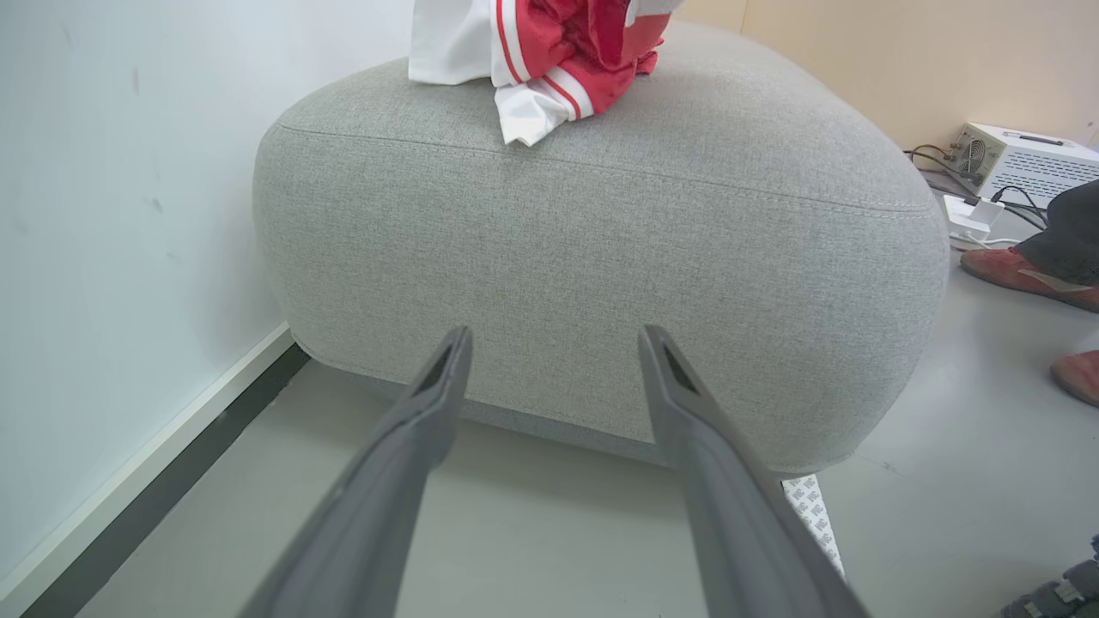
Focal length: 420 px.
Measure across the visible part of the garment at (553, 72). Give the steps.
Physical size ~ 19.3 cm
Endpoints: (409, 72), (648, 72)
Size in pixels = 648 - 409 = 239 px
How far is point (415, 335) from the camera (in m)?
0.34
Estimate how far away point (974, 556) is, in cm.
36.9
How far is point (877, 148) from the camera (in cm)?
28.3
